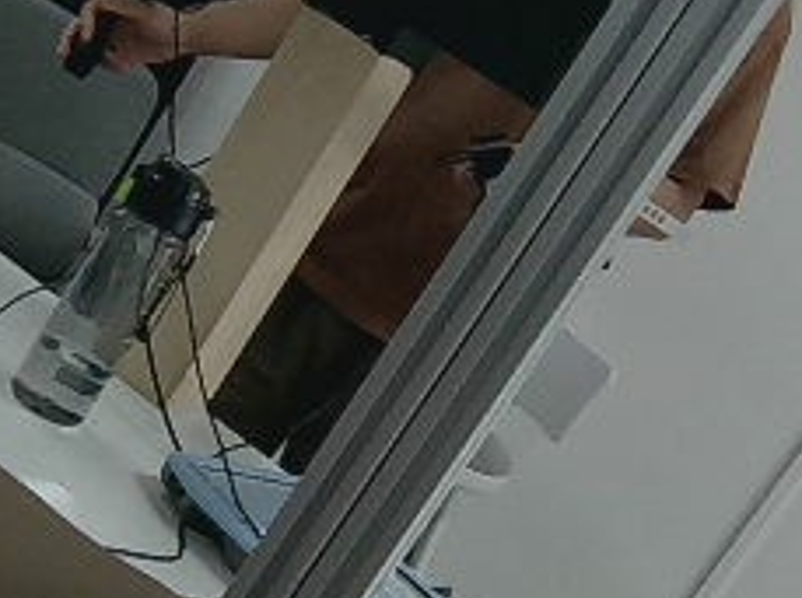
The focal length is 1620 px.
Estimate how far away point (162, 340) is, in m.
1.522
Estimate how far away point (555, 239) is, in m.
0.767
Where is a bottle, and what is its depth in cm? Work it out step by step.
Pixel: (138, 250)
Opposite edges: (29, 408), (191, 171)
Span in the image = √((191 − 29)² + (408 − 171)²) = 287 px
Physical span ≈ 23.9 cm
Distance from the camera = focal length × physical span / span in the image = 1620 × 23.9 / 287 = 134.9 cm
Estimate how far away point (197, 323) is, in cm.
153.4
